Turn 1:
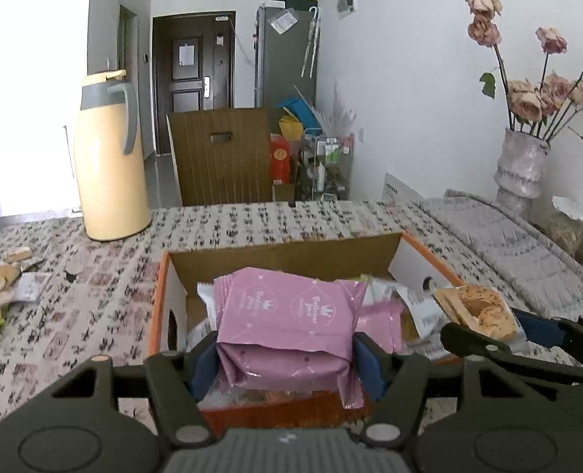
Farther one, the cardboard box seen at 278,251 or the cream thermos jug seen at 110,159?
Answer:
the cream thermos jug
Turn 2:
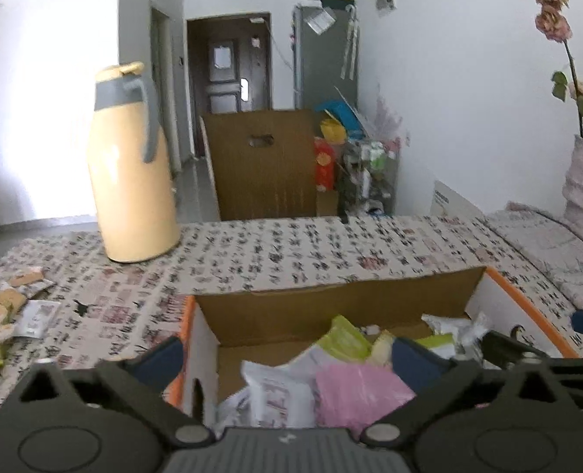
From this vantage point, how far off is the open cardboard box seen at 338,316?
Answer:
about 31.8 cm
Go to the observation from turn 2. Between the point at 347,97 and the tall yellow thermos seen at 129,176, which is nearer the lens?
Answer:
the tall yellow thermos seen at 129,176
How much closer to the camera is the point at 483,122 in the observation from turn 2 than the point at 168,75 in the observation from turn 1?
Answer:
297.1 cm
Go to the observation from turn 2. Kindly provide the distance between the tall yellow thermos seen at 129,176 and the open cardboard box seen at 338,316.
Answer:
about 34.8 cm
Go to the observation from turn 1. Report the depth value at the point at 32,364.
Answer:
about 26.7 cm
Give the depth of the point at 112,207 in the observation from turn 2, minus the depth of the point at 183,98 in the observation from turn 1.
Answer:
-377.8 cm
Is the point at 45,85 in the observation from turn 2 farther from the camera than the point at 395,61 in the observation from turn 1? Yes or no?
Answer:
yes
